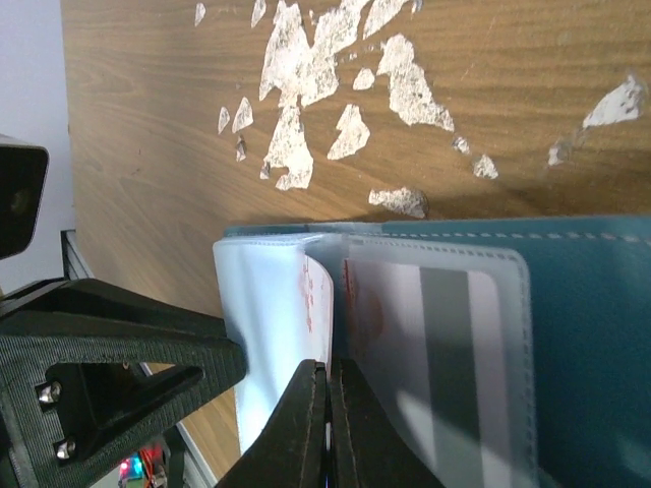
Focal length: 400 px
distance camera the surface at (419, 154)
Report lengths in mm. 99
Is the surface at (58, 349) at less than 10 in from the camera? Yes
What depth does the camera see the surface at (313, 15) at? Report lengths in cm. 12.3
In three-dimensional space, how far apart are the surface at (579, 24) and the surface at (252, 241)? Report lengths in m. 0.107
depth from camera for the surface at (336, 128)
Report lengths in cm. 12.1
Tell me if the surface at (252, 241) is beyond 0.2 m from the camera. No
